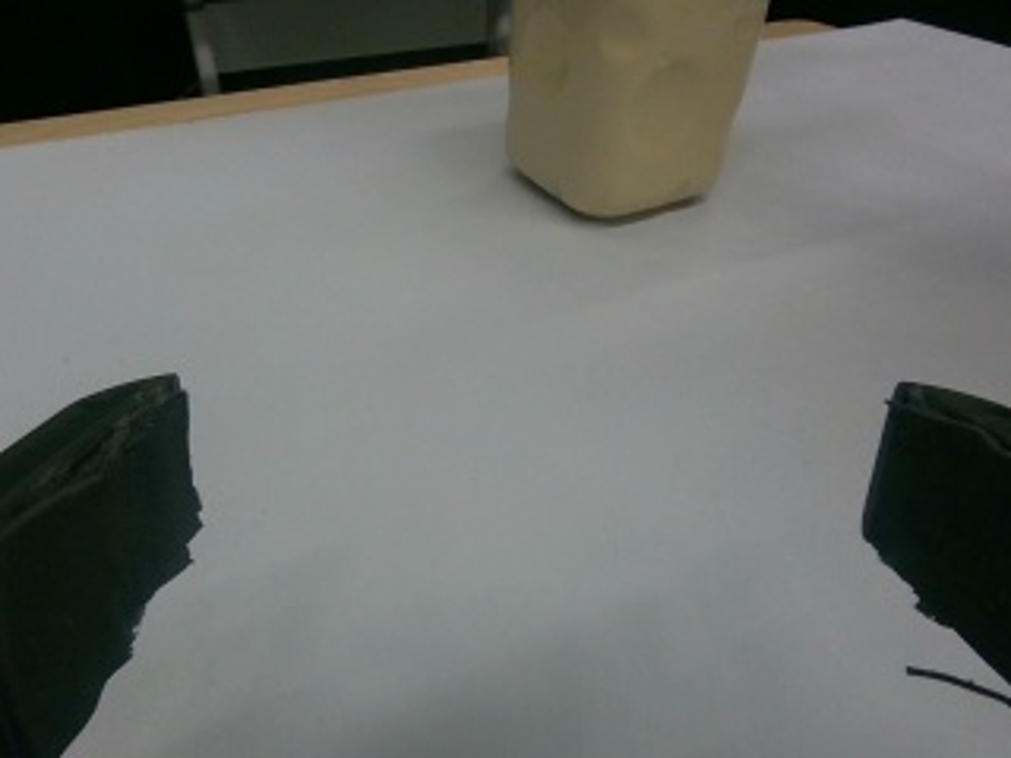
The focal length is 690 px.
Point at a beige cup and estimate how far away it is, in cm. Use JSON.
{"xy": [623, 102], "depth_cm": 26.1}
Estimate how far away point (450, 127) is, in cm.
38.0
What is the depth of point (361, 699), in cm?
14.5
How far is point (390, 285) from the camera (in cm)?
26.2
